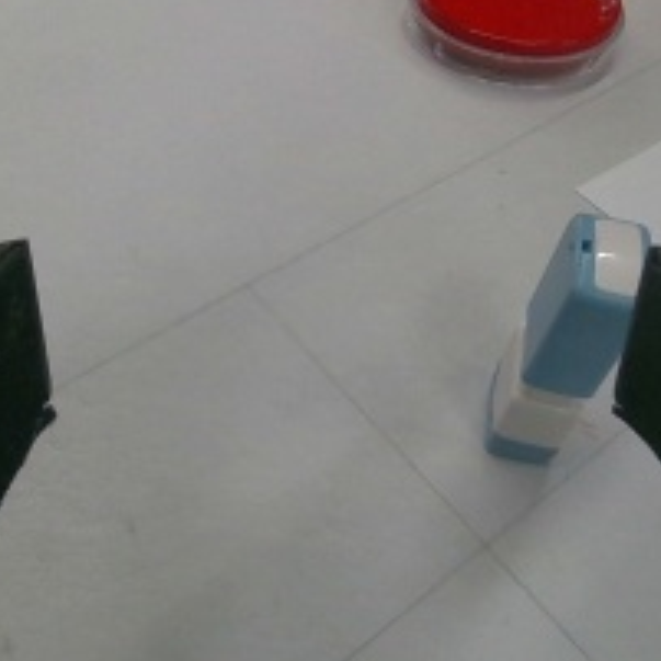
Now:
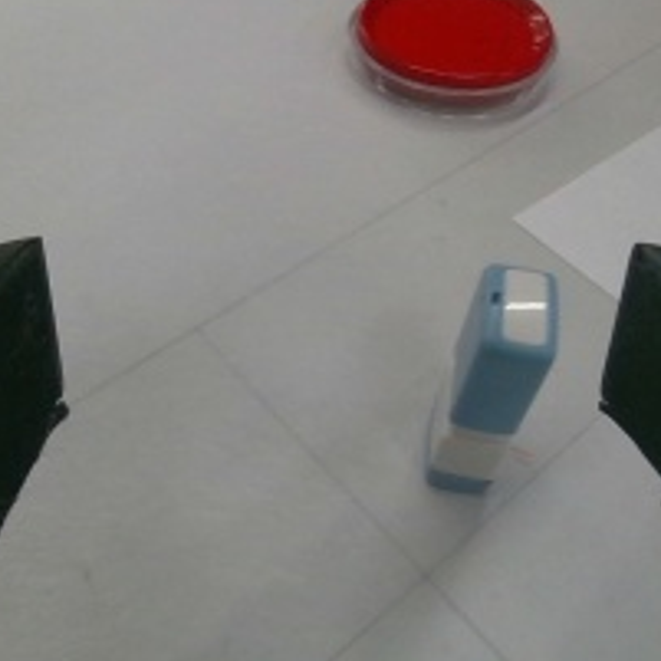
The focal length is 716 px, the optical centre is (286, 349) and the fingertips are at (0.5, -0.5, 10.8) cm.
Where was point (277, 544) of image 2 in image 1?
[330, 506]
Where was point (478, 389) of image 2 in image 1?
[558, 346]
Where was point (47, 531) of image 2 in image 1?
[90, 481]
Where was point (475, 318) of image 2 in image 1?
[559, 271]
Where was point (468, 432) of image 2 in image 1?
[541, 393]
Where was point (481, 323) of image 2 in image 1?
[569, 274]
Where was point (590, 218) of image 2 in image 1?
[657, 192]
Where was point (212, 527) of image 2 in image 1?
[262, 486]
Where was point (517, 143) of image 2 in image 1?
[582, 113]
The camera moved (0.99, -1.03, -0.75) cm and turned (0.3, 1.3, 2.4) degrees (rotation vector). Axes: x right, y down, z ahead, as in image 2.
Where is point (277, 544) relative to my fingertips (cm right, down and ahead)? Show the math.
Same point in image 1: (330, 506)
Lens distortion: small
Without the rotation = (330, 506) rotated by (-0.3, -1.3, -2.4) degrees = (320, 508)
Disparity in x = 320 − 277 = 43 px
Pixels from centre = 320 − 286 = 34 px
Depth = (focal length × move right − pixels from centre × move ahead) / disparity = (716 × 0.99 − 34 × (-0.75)) / 43 = (708.84 − (-25.5)) / 43 = 734.34 / 43 = 17.1 cm
Right of the camera = (x − centre x) × depth / focal length = (277 − 286) × 17.1 / 716 = -0.2 cm
Down from the camera = (y − centre y) × depth / focal length = (544 − 349) × 17.1 / 716 = 4.7 cm
From the fingertips = (right, down, depth) − fingertips = (-0.2, 4.7, 17.1) − (0.5, -0.5, 10.8) = (-0.7, 5.2, 6.3) cm
Is that point where the fingertips would close? no
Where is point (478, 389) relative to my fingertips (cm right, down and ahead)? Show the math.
Same point in image 1: (558, 346)
Lens distortion: small
Without the rotation = (558, 346) rotated by (-0.3, -1.3, -2.4) degrees = (539, 339)
Disparity in x = 539 − 478 = 61 px
Pixels from centre = 539 − 286 = 253 px
Depth = (focal length × move right − pixels from centre × move ahead) / disparity = (716 × 0.99 − 253 × (-0.75)) / 61 = (708.84 − (-189.75)) / 61 = 898.59 / 61 = 14.7 cm
Right of the camera = (x − centre x) × depth / focal length = (478 − 286) × 14.7 / 716 = 3.9 cm
Down from the camera = (y − centre y) × depth / focal length = (389 − 349) × 14.7 / 716 = 0.8 cm
From the fingertips = (right, down, depth) − fingertips = (3.9, 0.8, 14.7) − (0.5, -0.5, 10.8) = (3.4, 1.3, 3.9) cm
Is that point where the fingertips would close? no
